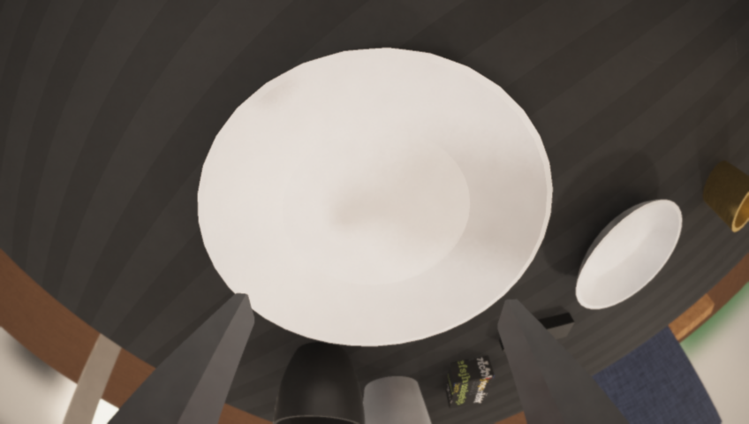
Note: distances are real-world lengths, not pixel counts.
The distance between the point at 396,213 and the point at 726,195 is 0.269 metres.
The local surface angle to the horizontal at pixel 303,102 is 33 degrees.
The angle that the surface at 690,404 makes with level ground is 90 degrees.
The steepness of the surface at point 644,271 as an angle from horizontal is 48 degrees.
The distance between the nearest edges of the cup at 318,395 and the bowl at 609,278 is 0.170 metres.
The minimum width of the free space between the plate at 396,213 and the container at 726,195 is 0.190 metres.
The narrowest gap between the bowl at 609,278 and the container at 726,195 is 0.053 metres.
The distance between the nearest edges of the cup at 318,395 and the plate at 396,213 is 0.029 metres.
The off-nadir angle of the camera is 35 degrees.
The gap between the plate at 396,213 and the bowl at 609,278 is 0.049 metres.
